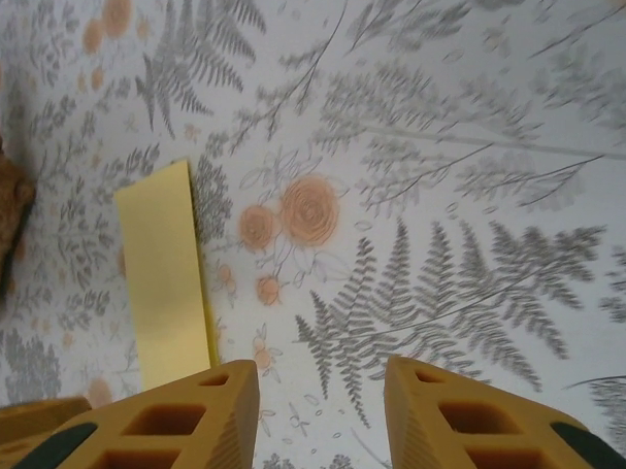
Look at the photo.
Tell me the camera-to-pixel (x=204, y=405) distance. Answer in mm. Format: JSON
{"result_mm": 71}
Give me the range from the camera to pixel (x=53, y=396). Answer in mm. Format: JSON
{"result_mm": 432}
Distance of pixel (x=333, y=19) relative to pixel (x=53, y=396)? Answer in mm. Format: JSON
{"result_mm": 459}
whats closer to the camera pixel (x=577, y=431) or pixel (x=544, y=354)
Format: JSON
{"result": "pixel (x=577, y=431)"}
